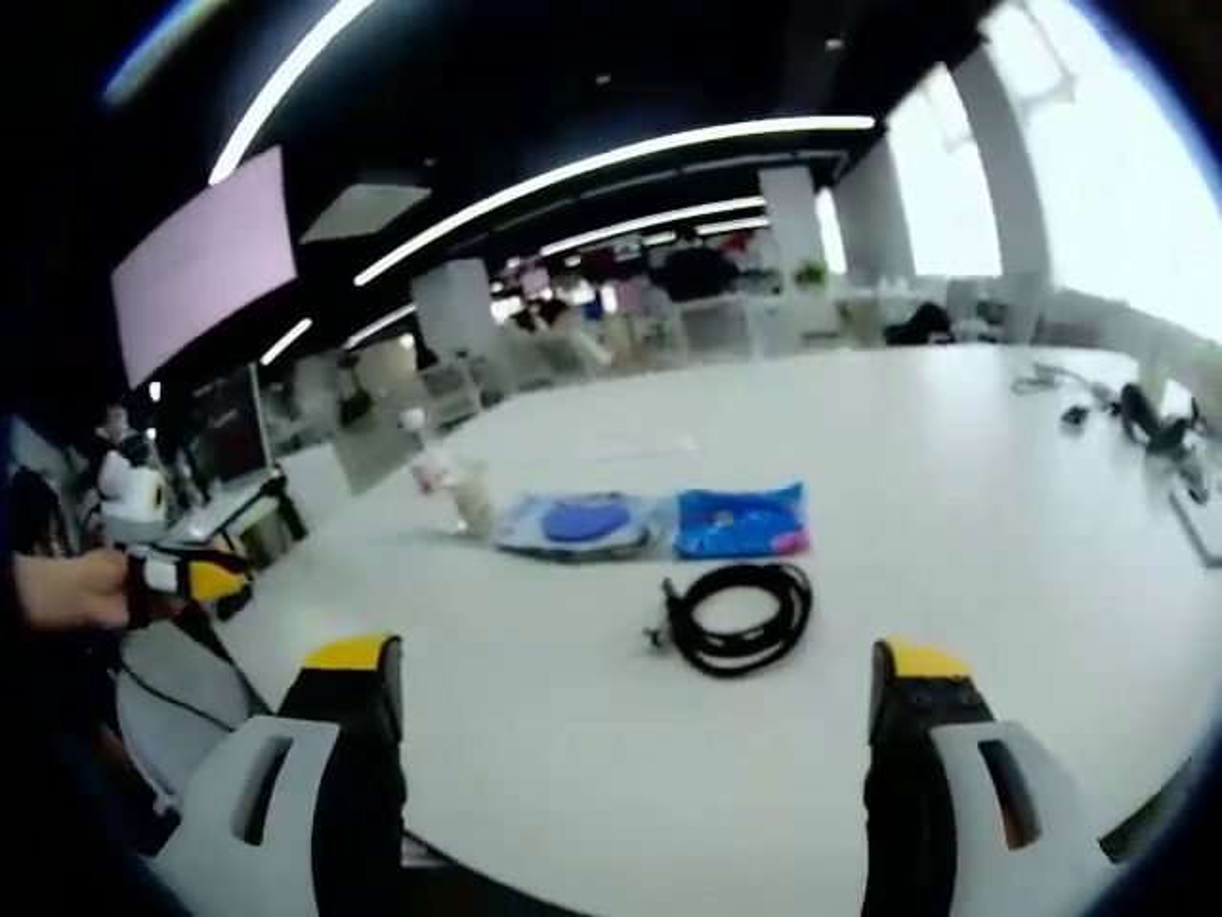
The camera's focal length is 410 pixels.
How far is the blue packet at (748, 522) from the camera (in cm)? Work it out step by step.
Actual span ~ 12.6 cm
Opposite edges: (677, 526), (805, 519)
Span in the image = sqrt((805 - 677)**2 + (526 - 519)**2) = 128 px
Distance from the camera = focal length * actual span / span in the image = 410 * 12.6 / 128 = 40.4 cm
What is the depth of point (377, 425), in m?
4.53
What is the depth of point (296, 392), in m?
3.88
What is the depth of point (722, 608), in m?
0.30
